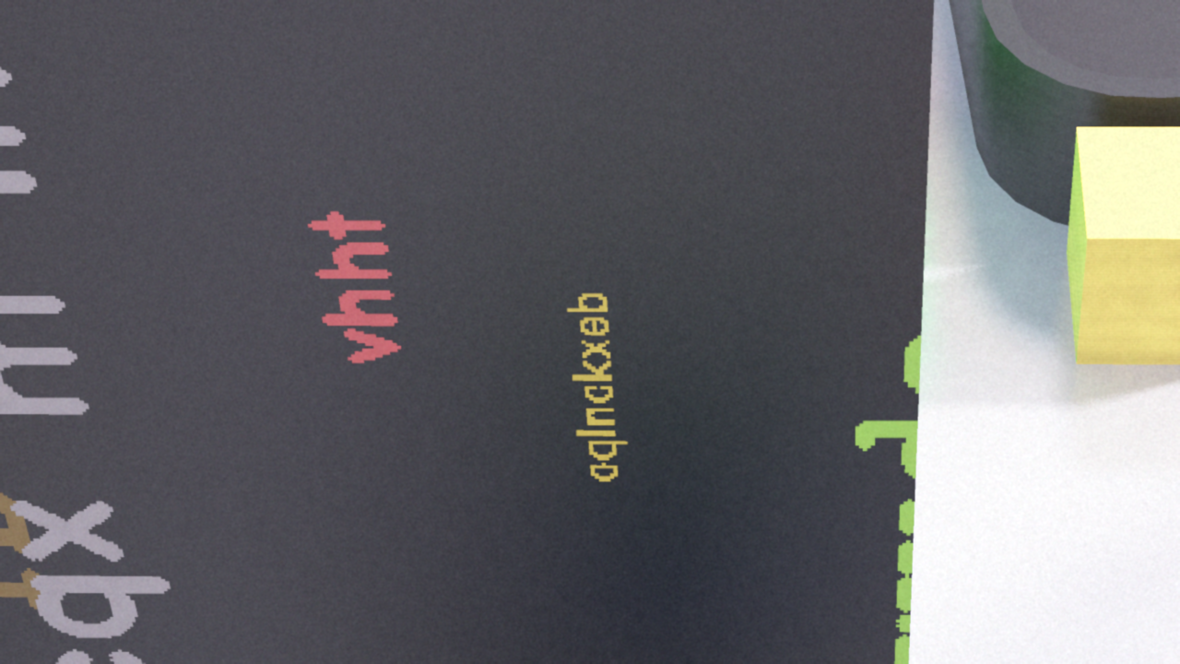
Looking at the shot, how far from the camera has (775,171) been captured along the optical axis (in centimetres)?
21.0

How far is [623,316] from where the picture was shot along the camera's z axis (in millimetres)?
221

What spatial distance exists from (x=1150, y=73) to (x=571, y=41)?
0.349m

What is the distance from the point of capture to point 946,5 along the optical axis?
0.558 m

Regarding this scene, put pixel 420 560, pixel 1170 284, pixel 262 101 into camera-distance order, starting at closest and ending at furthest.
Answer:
pixel 262 101 → pixel 420 560 → pixel 1170 284

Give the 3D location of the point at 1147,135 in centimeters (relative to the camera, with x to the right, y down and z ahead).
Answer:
(9.2, -3.2, 48.4)

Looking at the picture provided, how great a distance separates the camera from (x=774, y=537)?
0.776ft

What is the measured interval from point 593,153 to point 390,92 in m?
0.015

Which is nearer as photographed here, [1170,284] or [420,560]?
[420,560]

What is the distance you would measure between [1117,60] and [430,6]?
35.5 centimetres

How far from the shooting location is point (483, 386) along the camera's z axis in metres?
0.227

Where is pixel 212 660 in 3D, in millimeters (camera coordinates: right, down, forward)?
(-32, 28, 251)

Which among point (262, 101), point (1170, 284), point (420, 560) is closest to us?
point (262, 101)

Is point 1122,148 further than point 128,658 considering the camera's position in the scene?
Yes

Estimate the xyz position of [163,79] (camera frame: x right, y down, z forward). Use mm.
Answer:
(-30, -18, 208)

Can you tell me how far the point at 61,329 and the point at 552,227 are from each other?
1.57 inches

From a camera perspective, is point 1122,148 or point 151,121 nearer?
point 151,121

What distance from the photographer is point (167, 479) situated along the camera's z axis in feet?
0.774

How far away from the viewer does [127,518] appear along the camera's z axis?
9.42 inches

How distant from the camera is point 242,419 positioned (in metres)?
0.231

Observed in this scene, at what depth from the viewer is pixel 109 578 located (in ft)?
0.803

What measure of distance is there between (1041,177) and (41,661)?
11.39 inches

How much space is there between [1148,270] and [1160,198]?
1.2cm
